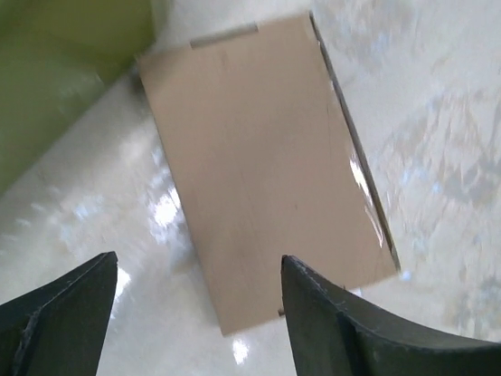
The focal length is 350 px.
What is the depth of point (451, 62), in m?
0.297
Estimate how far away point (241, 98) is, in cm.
24.6
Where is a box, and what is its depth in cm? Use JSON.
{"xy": [270, 171], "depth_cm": 24.4}
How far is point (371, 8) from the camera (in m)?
0.295
